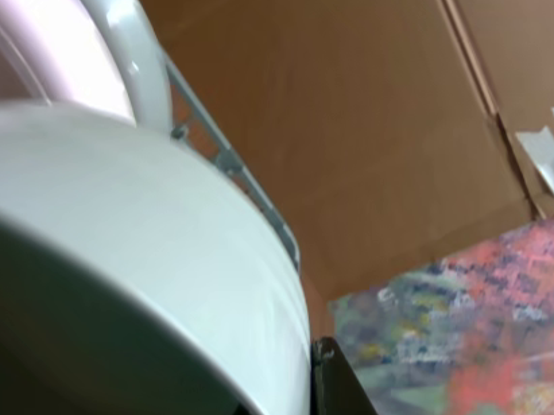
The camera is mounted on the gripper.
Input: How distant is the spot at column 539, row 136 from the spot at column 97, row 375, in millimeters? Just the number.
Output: 802
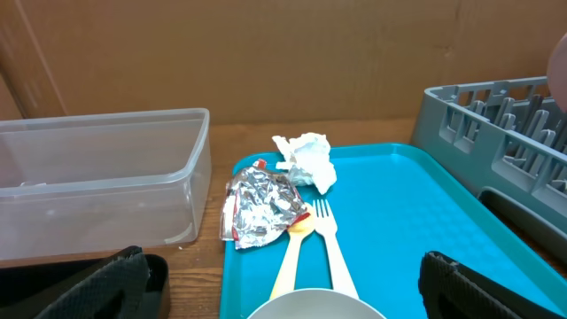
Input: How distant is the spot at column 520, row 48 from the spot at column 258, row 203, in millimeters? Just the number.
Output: 607
